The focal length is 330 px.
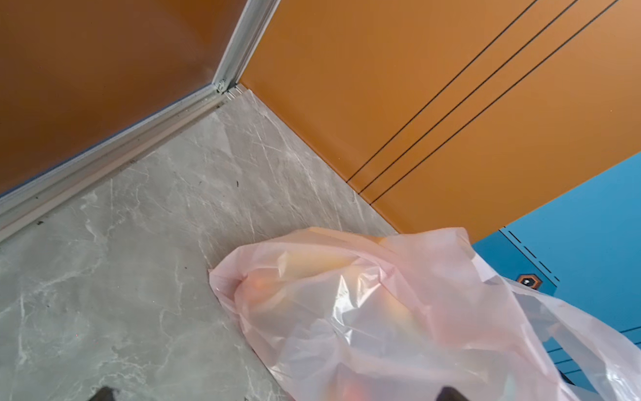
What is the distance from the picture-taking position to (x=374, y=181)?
0.74 meters

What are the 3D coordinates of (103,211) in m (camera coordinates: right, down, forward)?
(-0.262, 0.013, 0.363)

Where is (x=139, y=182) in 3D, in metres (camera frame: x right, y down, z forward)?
(-0.244, -0.023, 0.413)

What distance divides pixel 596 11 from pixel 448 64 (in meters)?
0.18

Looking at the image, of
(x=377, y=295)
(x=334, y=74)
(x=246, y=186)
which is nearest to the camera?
(x=377, y=295)

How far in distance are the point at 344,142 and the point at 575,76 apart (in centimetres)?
37.3

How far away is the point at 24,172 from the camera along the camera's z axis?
33.4 cm

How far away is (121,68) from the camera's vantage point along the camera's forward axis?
38.4cm

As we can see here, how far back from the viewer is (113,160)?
0.41 metres

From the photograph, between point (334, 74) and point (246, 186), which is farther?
point (334, 74)

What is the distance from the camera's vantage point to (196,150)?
1.657ft

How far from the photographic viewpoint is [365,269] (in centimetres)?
29.3

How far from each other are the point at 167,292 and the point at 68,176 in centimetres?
18.2

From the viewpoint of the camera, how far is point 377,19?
23.13 inches

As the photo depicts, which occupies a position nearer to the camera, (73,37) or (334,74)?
(73,37)

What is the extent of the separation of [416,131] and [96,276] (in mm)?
577

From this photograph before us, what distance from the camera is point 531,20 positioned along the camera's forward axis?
1.756ft

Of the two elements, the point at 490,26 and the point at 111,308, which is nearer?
the point at 111,308

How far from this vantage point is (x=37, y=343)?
0.862 ft

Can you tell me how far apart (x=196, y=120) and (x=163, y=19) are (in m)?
0.17

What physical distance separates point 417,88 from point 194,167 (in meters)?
0.41

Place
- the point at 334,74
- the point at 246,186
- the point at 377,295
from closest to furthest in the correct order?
1. the point at 377,295
2. the point at 246,186
3. the point at 334,74

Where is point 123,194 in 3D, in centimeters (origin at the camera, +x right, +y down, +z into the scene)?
(-25.2, -0.7, 39.1)
